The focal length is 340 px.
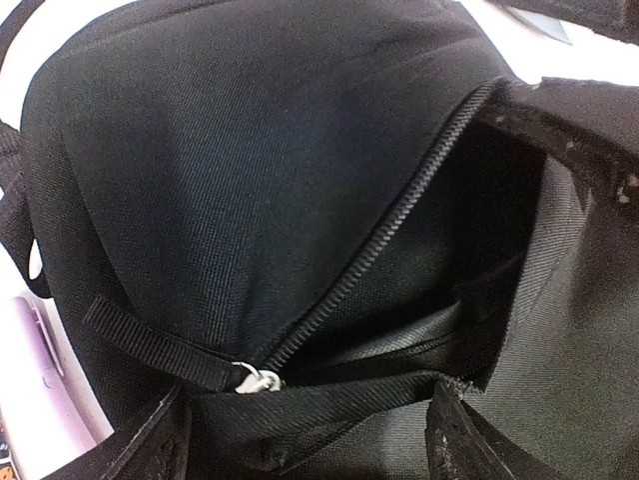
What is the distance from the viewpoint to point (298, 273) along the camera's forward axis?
0.11m

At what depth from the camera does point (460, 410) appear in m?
0.08

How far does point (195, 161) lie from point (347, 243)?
5.8cm

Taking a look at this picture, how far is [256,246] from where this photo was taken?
0.347 feet

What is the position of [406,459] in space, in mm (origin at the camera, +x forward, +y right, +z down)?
(106, 30, 78)

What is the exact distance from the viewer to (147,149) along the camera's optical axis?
0.345ft

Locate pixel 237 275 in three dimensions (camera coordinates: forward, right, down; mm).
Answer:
(102, -28, 8)

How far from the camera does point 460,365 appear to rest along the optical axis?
0.12 meters

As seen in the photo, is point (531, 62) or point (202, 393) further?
point (531, 62)

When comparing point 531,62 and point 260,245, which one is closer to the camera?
point 260,245

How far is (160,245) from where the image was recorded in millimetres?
100

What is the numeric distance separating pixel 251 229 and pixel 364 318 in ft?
0.16

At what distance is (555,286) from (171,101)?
193 mm

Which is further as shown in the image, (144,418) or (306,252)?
(306,252)

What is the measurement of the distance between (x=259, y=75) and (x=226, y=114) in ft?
0.08

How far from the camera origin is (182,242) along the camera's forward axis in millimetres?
100

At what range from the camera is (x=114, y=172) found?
0.338 ft

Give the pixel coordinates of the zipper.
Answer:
(389, 230)
